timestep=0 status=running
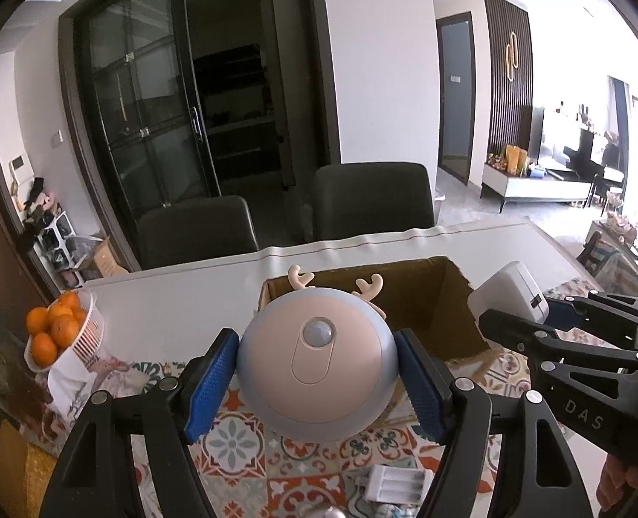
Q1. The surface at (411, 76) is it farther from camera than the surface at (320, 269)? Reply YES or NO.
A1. YES

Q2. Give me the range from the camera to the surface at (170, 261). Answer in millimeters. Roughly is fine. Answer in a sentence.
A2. From the lens, the surface at (170, 261) is about 659 mm away.

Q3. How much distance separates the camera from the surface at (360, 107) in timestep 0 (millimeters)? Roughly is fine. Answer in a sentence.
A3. The surface at (360, 107) in timestep 0 sits 1172 mm from the camera.

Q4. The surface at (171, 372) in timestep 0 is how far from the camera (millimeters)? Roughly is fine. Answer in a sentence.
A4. The surface at (171, 372) in timestep 0 sits 366 mm from the camera.

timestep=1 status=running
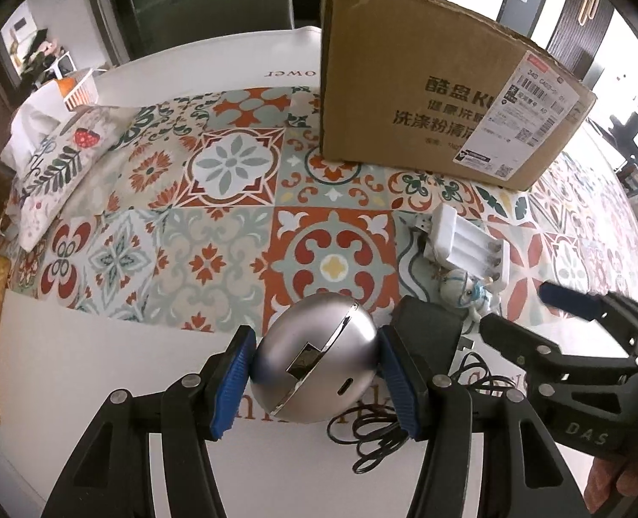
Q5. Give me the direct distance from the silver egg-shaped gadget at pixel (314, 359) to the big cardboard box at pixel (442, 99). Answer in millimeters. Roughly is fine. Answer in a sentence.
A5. The direct distance between the silver egg-shaped gadget at pixel (314, 359) and the big cardboard box at pixel (442, 99) works out to 184 mm.

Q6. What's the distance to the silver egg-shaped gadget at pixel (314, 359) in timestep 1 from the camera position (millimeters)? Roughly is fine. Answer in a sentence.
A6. Along the camera's viewing axis, the silver egg-shaped gadget at pixel (314, 359) in timestep 1 is 95 mm out.

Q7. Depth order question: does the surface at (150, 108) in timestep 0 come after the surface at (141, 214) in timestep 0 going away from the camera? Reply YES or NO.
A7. NO

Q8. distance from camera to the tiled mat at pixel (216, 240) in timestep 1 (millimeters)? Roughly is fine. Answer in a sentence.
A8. Measured from the camera, the tiled mat at pixel (216, 240) in timestep 1 is 189 mm away.

